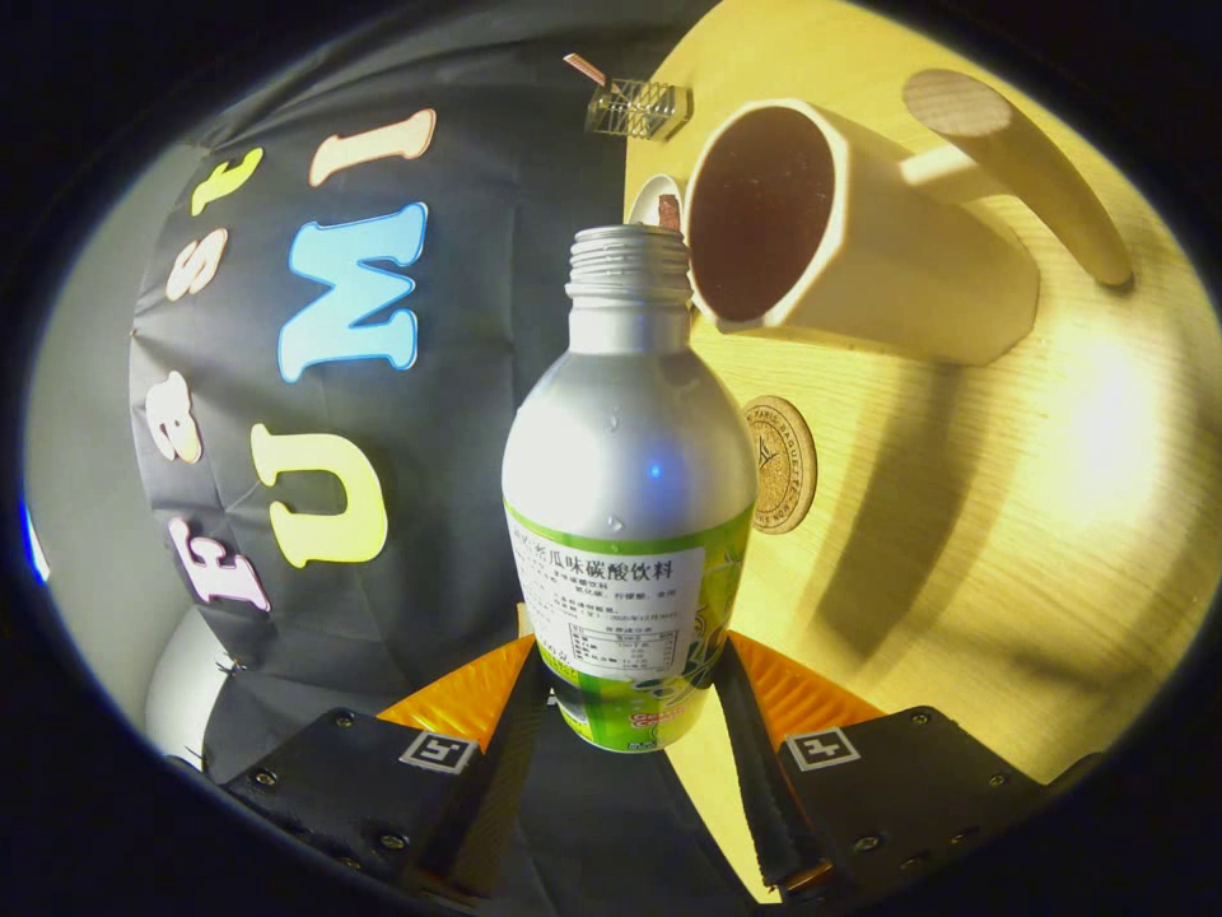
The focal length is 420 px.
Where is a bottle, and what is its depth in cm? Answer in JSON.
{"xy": [629, 484], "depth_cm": 7.6}
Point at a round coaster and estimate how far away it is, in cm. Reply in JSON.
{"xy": [786, 465], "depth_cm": 22.9}
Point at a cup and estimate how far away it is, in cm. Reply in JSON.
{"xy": [850, 236], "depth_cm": 5.7}
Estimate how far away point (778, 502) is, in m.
0.239
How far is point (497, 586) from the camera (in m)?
0.737
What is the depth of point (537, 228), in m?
0.556
